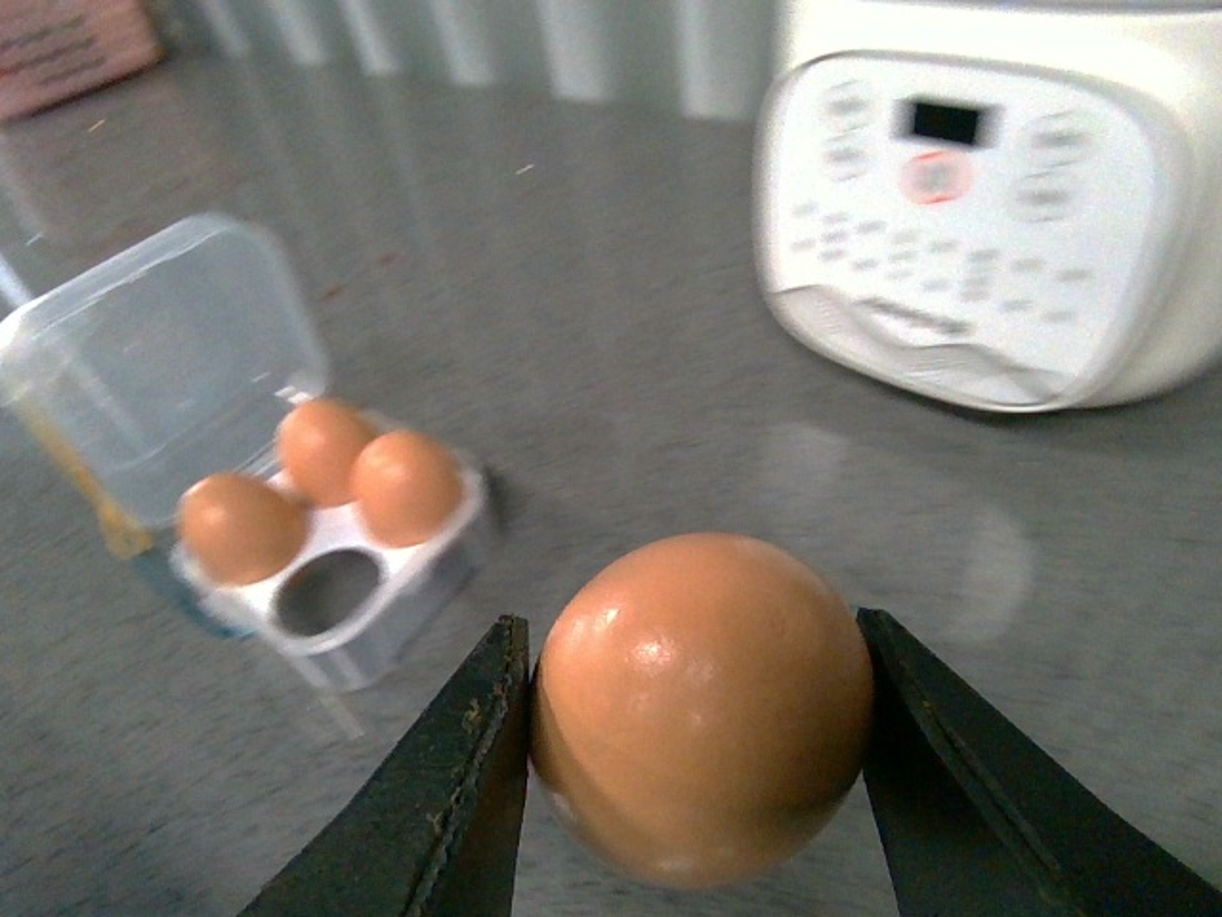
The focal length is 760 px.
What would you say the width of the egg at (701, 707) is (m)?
Maybe 0.040 metres.
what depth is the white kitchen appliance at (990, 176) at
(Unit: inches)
Depth: 9.6 inches.
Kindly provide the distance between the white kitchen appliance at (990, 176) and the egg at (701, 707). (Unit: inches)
It's about 9.0 inches.
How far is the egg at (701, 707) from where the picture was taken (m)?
I'd estimate 0.083 metres.
